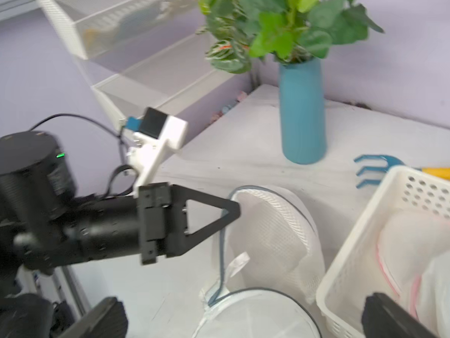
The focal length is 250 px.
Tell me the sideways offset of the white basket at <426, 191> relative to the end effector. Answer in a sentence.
The off-center distance of the white basket at <426, 191> from the gripper centerline is 286 millimetres to the right.
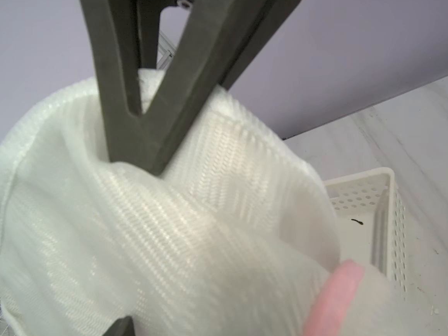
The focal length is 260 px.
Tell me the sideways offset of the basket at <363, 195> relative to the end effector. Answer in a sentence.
The off-center distance of the basket at <363, 195> from the gripper centerline is 242 millimetres to the right.
